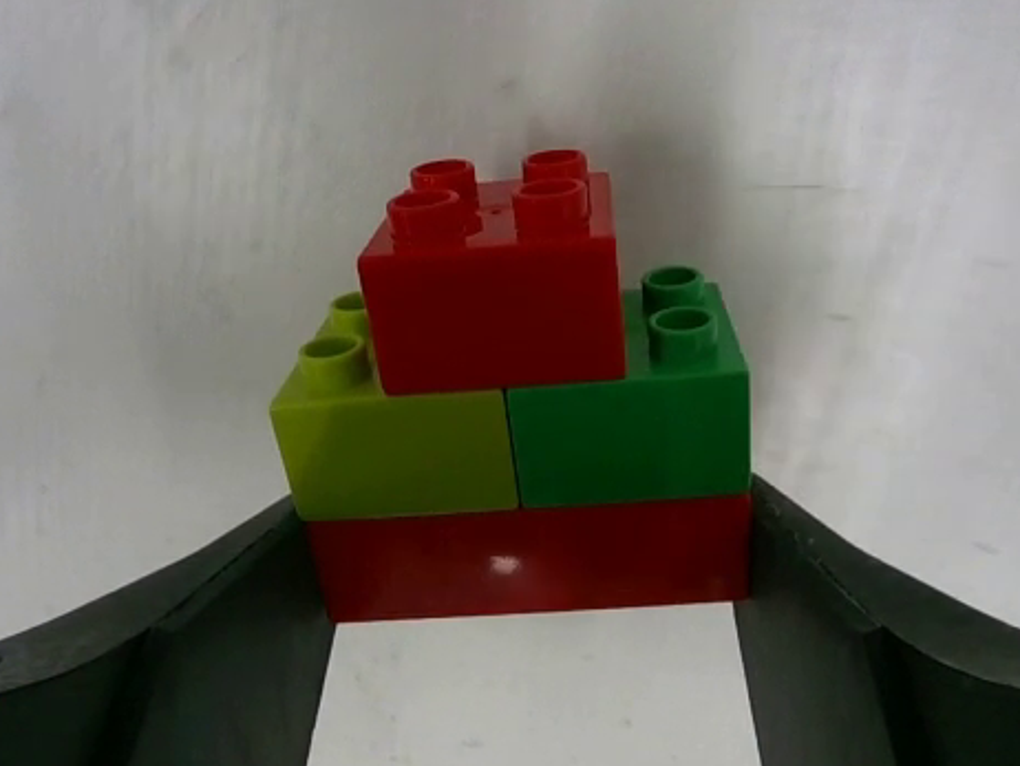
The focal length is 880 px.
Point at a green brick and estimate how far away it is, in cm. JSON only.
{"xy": [659, 433], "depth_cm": 11.5}
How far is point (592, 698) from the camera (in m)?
0.20
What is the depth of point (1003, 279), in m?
0.16
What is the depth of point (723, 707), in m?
0.20
